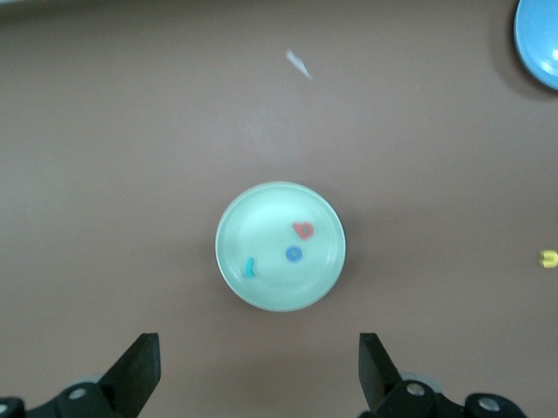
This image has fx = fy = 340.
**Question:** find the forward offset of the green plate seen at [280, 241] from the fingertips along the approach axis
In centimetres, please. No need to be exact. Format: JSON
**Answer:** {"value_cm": 37}

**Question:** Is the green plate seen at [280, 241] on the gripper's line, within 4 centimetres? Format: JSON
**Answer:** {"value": true}

